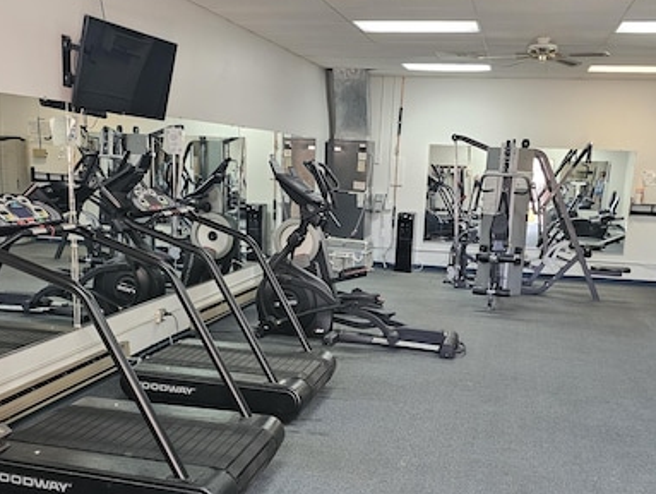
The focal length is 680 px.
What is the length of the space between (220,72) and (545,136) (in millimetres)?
5359

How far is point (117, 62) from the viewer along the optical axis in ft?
14.8

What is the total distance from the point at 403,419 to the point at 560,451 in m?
0.97

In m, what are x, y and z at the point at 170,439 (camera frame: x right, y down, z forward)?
(-0.71, 0.87, 3.00)

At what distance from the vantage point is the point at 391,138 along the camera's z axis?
34.2 ft

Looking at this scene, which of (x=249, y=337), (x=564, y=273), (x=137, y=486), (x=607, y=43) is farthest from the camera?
(x=564, y=273)

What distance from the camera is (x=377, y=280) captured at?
9478 mm

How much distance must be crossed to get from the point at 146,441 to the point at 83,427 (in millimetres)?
375

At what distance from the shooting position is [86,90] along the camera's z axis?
14.1 feet

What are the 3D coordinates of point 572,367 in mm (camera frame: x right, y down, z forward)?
(2008, 990, 5439)

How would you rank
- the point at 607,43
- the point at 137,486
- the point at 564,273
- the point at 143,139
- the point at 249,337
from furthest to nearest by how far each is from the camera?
the point at 564,273 → the point at 607,43 → the point at 143,139 → the point at 249,337 → the point at 137,486

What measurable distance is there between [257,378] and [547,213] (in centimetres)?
597

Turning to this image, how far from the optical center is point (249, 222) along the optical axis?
7.30 m

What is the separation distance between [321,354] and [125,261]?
166 centimetres

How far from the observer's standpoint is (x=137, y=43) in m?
4.66

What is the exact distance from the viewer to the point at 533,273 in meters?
8.72

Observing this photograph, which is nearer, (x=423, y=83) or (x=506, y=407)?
(x=506, y=407)

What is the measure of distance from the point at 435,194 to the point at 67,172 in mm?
6944

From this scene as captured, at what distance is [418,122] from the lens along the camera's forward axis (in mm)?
10291

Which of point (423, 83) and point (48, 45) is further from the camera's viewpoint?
point (423, 83)

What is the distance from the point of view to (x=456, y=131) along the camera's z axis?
400 inches

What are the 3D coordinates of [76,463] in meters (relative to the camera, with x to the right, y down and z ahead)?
(-1.09, 0.94, 2.90)

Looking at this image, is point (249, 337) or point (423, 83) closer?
point (249, 337)
